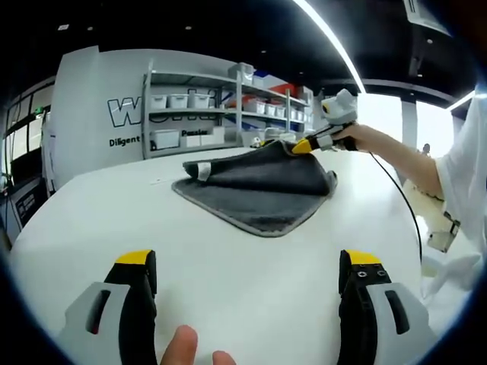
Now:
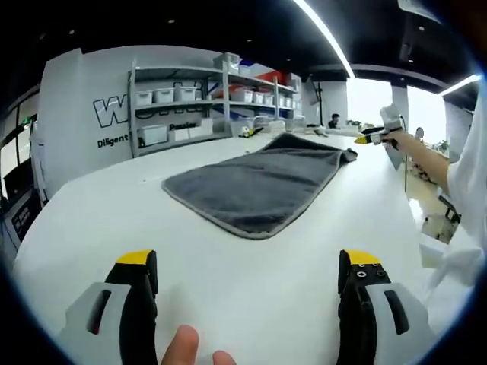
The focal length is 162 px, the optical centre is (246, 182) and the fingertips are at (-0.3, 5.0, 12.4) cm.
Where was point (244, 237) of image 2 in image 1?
[258, 235]
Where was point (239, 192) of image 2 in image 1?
[251, 195]
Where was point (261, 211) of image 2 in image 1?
[273, 212]
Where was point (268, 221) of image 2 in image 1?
[280, 222]
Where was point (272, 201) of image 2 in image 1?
[281, 203]
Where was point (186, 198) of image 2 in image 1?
[198, 199]
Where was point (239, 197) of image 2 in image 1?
[250, 199]
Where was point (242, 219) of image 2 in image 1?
[255, 219]
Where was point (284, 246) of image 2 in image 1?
[291, 248]
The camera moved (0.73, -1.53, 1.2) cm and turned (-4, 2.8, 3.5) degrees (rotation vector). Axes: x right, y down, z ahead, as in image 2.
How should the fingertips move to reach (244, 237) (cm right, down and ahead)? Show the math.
Same point in image 1: (258, 235)
Lens distortion: small
With the camera's turn undone = (258, 235) rotated by (4, -2.8, -3.5) degrees = (253, 222)
Parallax in y = 222 − 237 = -15 px
Pixels from centre = 222 − 182 = 40 px
Depth = (focal length × move down − pixels from centre × move ahead) ÷ parallax = (162 × (-1.53) − 40 × 1.2) ÷ (-15) = (-247.86 − 48) ÷ (-15) = -295.86 ÷ (-15) = 19.7 cm
Right of the camera ≈ -0.3 cm
Down from the camera ≈ 7.0 cm
From the fingertips = (right, down, depth) − fingertips = (-0.3, 7.0, 19.7) − (-0.3, 5.0, 12.4) = (0.0, 2.0, 7.3) cm
Would closing now pinch that exact spot? no
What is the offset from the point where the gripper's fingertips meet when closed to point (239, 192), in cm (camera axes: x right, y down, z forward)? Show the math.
Same point in image 1: (251, 195)
Lens distortion: small
With the camera's turn undone = (251, 195) rotated by (4, -2.8, -3.5) degrees = (244, 184)
Parallax in y = 184 − 192 = -8 px, too small to triangulate
Estimated depth ≈ 29.4 cm
Right of the camera = (x − centre x) × depth ÷ focal length = (239 − 246) × 29.4 ÷ 162 = -1.3 cm
Down from the camera = (y − centre y) × depth ÷ focal length = (192 − 182) × 29.4 ÷ 162 = 1.8 cm
From the fingertips = (right, down, depth) − fingertips = (-1.3, 1.8, 29.4) − (-0.3, 5.0, 12.4) = (-1.0, -3.2, 17.0) cm
Would closing now pinch that exact spot? no
